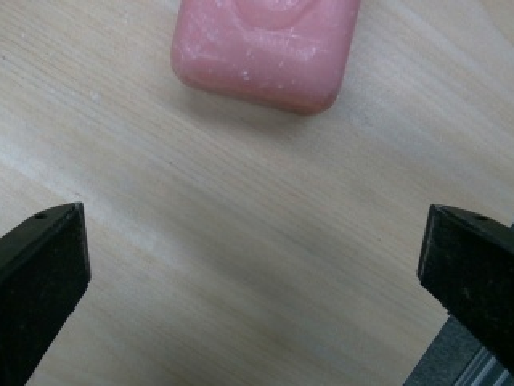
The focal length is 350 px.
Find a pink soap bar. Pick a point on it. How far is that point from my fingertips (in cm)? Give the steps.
Where the fingertips would meet: pixel (250, 213), depth ≈ 11.2 cm
Pink soap bar: pixel (267, 49), depth ≈ 10.1 cm
Ahead = object depth - fingertip depth = 10.1 - 11.2 = -1.1 cm
Right of the fingertips ≈ 0.4 cm
Down from the fingertips ≈ -4.8 cm
Straight-line distance = √(ahead² + right² + down²) = √((-1.1)² + 0.4² + (-4.8)²) = 4.9 cm
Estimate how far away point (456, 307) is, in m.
0.080
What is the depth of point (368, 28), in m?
0.128
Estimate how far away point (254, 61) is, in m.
0.102
